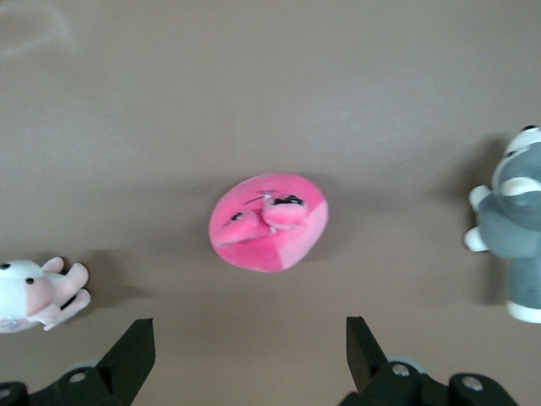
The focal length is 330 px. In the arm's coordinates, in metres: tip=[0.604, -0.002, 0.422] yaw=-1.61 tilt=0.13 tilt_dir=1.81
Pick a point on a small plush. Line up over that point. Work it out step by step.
Small plush: pixel (269, 220)
Where the gripper would land: (286, 224)
Offset right in the picture ≈ -0.022 m
Offset up in the picture ≈ 0.004 m
Picture right, in the arm's axes = (cos(yaw), sin(yaw)) = (cos(-1.61), sin(-1.61)) = (-0.039, -0.999)
Picture up, in the arm's axes = (-sin(yaw), cos(yaw)) = (0.999, -0.039)
Move = offset right × picture right + offset up × picture up = -0.022 × (-0.039, -0.999) + 0.004 × (0.999, -0.039) = (0.005, 0.022) m
Target = tip + move = (0.604, -0.002) + (0.005, 0.022) = (0.609, 0.020) m
Distance to move = √(0.005² + 0.022²) = 0.023 m
Lined up before the move (within 0.02 m)? 0.023 ≥ 0.02, so no
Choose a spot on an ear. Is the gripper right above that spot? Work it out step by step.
Ear: pixel (241, 227)
Where the gripper would land: (286, 224)
Offset right in the picture ≈ -0.054 m
Offset up in the picture ≈ -0.003 m
Picture right, in the arm's axes = (cos(yaw), sin(yaw)) = (cos(-1.61), sin(-1.61)) = (-0.039, -0.999)
Picture up, in the arm's axes = (-sin(yaw), cos(yaw)) = (0.999, -0.039)
Move = offset right × picture right + offset up × picture up = -0.054 × (-0.039, -0.999) + (-0.003) × (0.999, -0.039) = (-0.001, 0.054) m
Target = tip + move = (0.604, -0.002) + (-0.001, 0.054) = (0.603, 0.052) m
Distance to move = √((-0.001)² + 0.054²) = 0.054 m
Lined up (within 0.02 m)? 0.054 ≥ 0.02, so no
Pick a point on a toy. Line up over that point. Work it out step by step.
Toy: pixel (508, 211)
Where the gripper would land: (286, 224)
Offset right in the picture ≈ 0.290 m
Offset up in the picture ≈ 0.005 m
Picture right, in the arm's axes = (cos(yaw), sin(yaw)) = (cos(-1.61), sin(-1.61)) = (-0.039, -0.999)
Picture up, in the arm's axes = (-sin(yaw), cos(yaw)) = (0.999, -0.039)
Move = offset right × picture right + offset up × picture up = 0.290 × (-0.039, -0.999) + 0.005 × (0.999, -0.039) = (-0.006, -0.290) m
Target = tip + move = (0.604, -0.002) + (-0.006, -0.290) = (0.598, -0.292) m
Distance to move = √((-0.006)² + (-0.290)²) = 0.290 m
Lined up before the move (within 0.02 m)? 0.290 ≥ 0.02, so no
